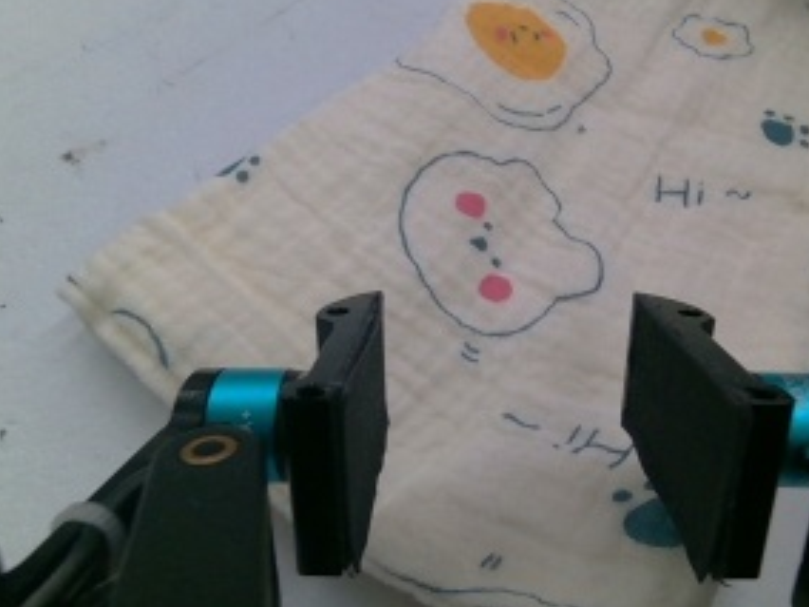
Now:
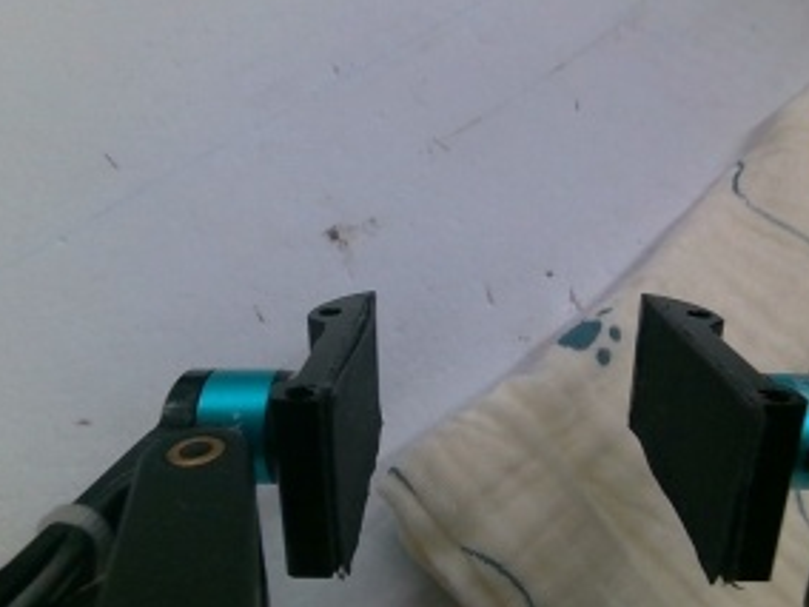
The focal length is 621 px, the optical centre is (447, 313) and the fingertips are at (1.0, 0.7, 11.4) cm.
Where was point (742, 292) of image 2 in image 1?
[375, 119]
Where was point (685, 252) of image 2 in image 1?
[333, 103]
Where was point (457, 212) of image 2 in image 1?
[176, 125]
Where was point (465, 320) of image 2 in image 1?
[174, 195]
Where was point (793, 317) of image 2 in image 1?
[413, 129]
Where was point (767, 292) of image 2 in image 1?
[394, 115]
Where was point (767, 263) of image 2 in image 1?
[400, 97]
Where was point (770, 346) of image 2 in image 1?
[391, 150]
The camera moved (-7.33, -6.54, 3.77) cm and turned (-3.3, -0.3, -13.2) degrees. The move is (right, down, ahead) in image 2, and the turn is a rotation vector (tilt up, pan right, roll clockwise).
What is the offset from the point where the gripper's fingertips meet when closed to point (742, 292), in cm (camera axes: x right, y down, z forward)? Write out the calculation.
Match in image 1: (375, 119)
Lens distortion: small
With the camera's turn undone = (375, 119) rotated by (3.3, 0.3, 13.2) degrees = (428, 68)
Shift in x = 428 - 742 = -314 px
Pixels from centre = 428 - 447 = -19 px
Depth = (focal length · move right - pixels from centre · move ahead) / shift = (621 · (-7.33) - (-19) · 3.77) / (-314) = (-4551.93 - (-71.63)) / (-314) = -4480.3 / (-314) = 14.3 cm
Right of the camera = (x - centre x) · depth / focal length = (742 - 447) · 14.3 / 621 = 6.8 cm
Down from the camera = (y - centre y) · depth / focal length = (292 - 313) · 14.3 / 621 = -0.5 cm
From the fingertips = (right, down, depth) - fingertips = (6.8, -0.5, 14.3) - (1.0, 0.7, 11.4) = (5.8, -1.2, 2.9) cm
Would closing now pinch that exact spot? no
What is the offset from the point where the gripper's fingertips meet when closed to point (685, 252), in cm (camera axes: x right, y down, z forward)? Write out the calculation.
Match in image 1: (333, 103)
Lens distortion: small
With the camera's turn undone = (333, 103) rotated by (3.3, 0.3, 13.2) degrees = (390, 42)
Shift in x = 390 - 685 = -295 px
Pixels from centre = 390 - 447 = -57 px
Depth = (focal length · move right - pixels from centre · move ahead) / shift = (621 · (-7.33) - (-57) · 3.77) / (-295) = (-4551.93 - (-214.89)) / (-295) = -4337.04 / (-295) = 14.7 cm
Right of the camera = (x - centre x) · depth / focal length = (685 - 447) · 14.7 / 621 = 5.6 cm
Down from the camera = (y - centre y) · depth / focal length = (252 - 313) · 14.7 / 621 = -1.4 cm
From the fingertips = (right, down, depth) - fingertips = (5.6, -1.4, 14.7) - (1.0, 0.7, 11.4) = (4.6, -2.1, 3.3) cm
Would closing now pinch that exact spot? no
